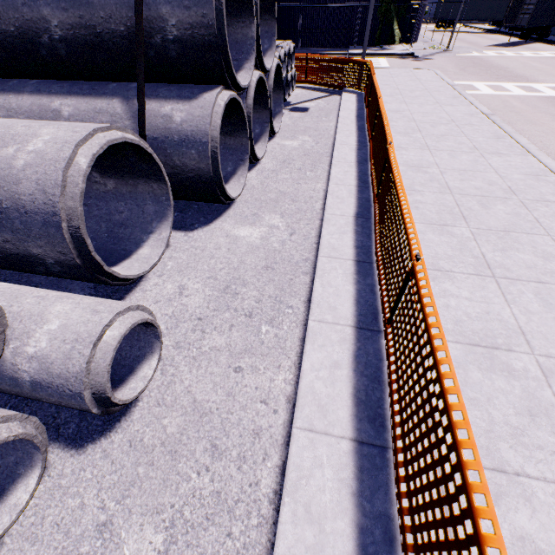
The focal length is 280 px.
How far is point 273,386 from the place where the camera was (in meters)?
3.00

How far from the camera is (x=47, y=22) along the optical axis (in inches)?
180

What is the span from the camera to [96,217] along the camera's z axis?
488 cm

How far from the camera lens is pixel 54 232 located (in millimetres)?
2924

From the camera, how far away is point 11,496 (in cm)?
229

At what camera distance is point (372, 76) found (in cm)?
930

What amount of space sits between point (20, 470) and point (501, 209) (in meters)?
7.65

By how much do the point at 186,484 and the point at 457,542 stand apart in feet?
6.57

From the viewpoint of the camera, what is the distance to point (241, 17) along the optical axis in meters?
5.50

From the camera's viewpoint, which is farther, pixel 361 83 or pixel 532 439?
pixel 361 83

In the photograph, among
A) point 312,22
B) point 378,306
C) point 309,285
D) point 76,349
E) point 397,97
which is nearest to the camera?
point 76,349

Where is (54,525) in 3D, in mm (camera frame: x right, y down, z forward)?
(-1774, 1967, 2205)

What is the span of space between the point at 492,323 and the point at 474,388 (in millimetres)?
1022

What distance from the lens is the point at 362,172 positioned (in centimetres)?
649

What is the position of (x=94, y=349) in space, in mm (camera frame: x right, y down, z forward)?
(-1537, 602, 2336)

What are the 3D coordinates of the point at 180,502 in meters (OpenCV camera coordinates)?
(-0.80, 1.86, 2.30)

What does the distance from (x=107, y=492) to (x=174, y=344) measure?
1450 millimetres

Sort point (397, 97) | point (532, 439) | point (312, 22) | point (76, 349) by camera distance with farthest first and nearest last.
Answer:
point (312, 22) → point (397, 97) → point (532, 439) → point (76, 349)

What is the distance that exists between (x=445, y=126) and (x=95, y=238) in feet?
33.8

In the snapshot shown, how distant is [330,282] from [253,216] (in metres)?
2.32

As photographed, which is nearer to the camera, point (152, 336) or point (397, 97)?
point (152, 336)

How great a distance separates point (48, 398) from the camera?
243 cm

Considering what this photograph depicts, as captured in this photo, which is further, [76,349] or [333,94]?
[333,94]
